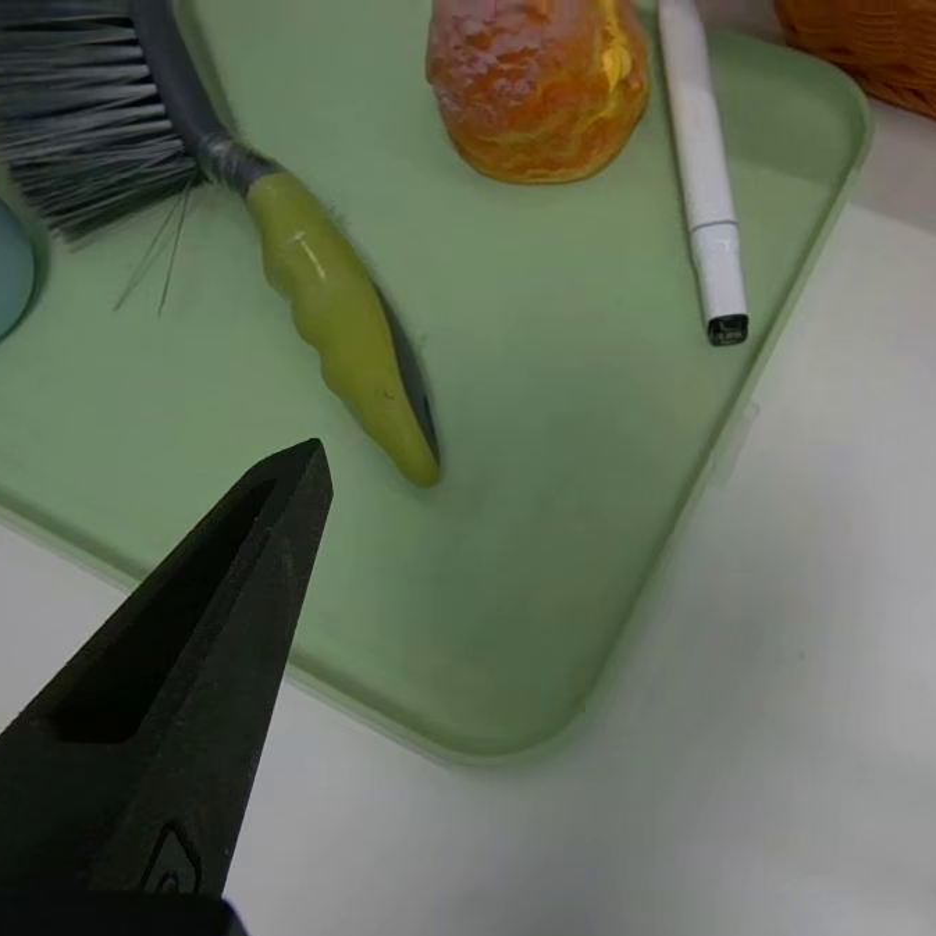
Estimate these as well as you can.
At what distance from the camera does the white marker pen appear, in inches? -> The distance from the camera to the white marker pen is 11.7 inches.
